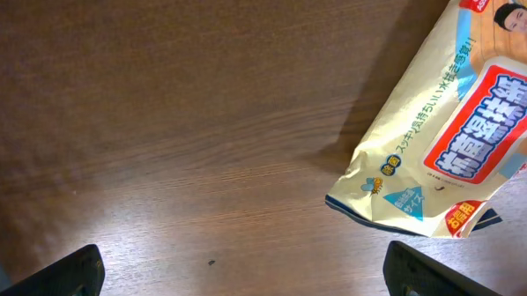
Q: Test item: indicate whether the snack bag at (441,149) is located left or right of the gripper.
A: right
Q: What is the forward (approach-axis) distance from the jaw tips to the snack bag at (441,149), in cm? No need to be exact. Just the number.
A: 13
